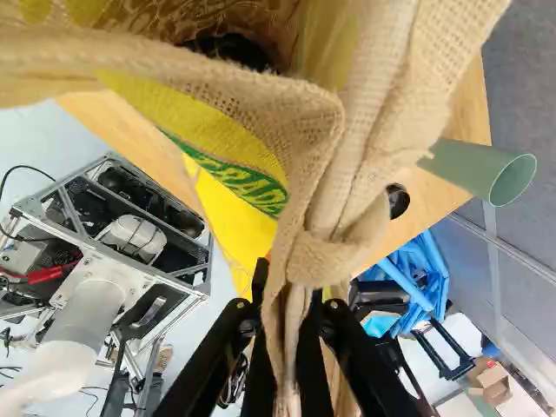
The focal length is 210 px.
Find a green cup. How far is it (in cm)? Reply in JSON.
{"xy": [495, 174], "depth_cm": 30.0}
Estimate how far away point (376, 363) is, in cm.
9.2
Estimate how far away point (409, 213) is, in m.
0.525
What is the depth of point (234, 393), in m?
1.701
